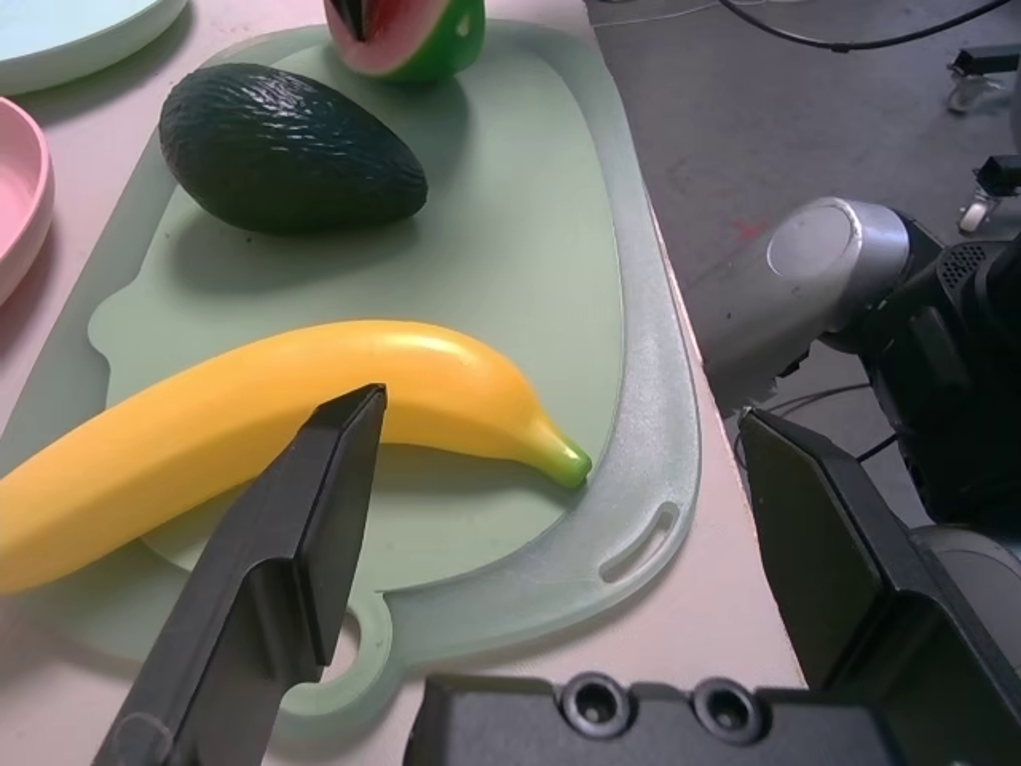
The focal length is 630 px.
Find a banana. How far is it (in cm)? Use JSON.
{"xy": [197, 434], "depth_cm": 16.4}
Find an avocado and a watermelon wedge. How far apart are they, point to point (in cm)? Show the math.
Avocado: at (272, 150), depth ≈ 21.7 cm
Watermelon wedge: at (406, 40), depth ≈ 27.2 cm
Gap in the image plane ≈ 7.8 cm
Depth gap = 27.2 - 21.7 = 5.5 cm
Distance = √(gap in the image plane² + depth gap²) = √(7.8² + 5.5²) = 9.5 cm
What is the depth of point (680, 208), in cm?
139.6
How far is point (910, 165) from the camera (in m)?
1.43
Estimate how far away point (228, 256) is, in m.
0.24
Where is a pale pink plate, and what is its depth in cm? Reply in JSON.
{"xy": [26, 168], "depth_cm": 26.3}
